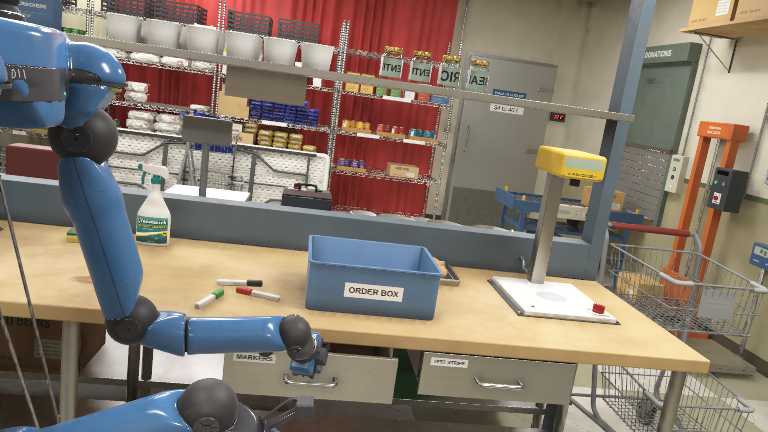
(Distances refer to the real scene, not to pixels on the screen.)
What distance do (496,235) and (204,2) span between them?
5.511 metres

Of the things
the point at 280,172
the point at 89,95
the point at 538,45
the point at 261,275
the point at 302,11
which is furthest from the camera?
the point at 538,45

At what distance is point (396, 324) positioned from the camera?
1.600 metres

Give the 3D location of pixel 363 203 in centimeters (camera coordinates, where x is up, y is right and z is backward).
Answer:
(15.2, -24.9, -724.8)

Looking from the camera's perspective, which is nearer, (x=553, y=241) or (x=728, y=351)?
(x=553, y=241)

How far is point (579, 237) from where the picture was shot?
22.365 feet

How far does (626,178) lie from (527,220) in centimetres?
111.5

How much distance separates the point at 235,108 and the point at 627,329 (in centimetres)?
510.4

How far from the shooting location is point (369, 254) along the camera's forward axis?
188.2 centimetres

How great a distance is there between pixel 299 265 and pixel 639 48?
144.6 centimetres

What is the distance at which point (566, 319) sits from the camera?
1.824 meters

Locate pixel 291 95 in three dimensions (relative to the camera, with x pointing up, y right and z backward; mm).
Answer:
(457, -351, -2261)

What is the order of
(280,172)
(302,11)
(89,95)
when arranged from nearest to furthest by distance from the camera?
1. (89,95)
2. (280,172)
3. (302,11)

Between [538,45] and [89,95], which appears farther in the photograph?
[538,45]

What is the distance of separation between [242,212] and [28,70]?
4.418 ft

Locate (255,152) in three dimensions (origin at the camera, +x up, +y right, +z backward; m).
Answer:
(0.661, -1.338, -6.212)

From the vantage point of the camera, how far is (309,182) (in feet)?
20.681

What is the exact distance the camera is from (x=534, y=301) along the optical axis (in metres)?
1.902

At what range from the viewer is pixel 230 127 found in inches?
88.25

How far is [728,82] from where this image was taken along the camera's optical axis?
4649 millimetres

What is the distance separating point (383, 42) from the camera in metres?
6.888

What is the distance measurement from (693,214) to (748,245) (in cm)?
67.4

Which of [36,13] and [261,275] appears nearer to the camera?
[261,275]
